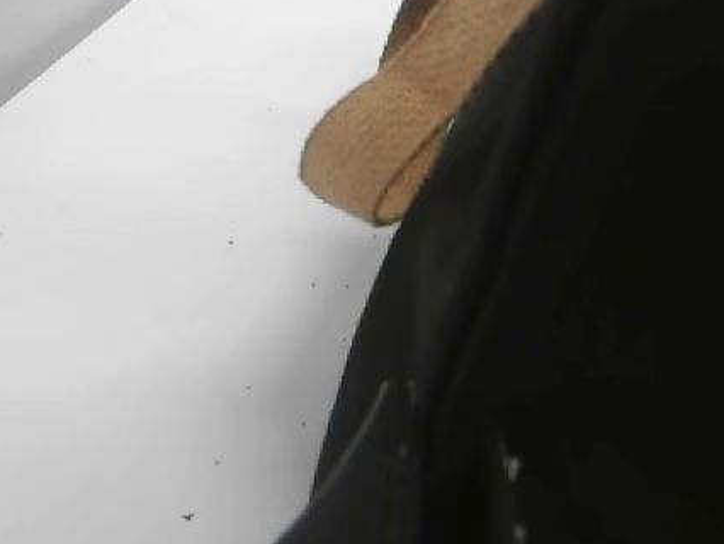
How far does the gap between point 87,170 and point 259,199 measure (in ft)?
0.23

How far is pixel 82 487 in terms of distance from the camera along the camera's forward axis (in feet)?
0.78

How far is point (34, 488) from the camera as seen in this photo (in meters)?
0.24

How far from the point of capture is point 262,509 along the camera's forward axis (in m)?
0.23

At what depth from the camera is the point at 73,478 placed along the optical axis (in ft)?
0.79

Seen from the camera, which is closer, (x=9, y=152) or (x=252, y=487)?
(x=252, y=487)

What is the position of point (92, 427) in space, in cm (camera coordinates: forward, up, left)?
(25.3, -4.4, 7.7)

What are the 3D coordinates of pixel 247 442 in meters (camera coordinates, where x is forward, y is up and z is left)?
(0.248, -0.049, 0.033)

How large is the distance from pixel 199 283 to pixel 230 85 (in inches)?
5.21

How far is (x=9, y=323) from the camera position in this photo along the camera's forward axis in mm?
283

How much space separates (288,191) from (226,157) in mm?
34

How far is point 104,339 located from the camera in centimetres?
27.8

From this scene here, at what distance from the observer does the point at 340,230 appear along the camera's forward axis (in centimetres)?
31.8

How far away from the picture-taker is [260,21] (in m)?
0.44

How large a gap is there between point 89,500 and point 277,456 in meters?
0.05

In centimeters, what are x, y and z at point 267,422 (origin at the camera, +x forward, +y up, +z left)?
(25.4, -4.4, 2.8)

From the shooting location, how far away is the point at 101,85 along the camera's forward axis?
389mm

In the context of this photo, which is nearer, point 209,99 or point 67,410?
point 67,410

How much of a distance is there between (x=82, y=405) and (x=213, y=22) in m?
0.24
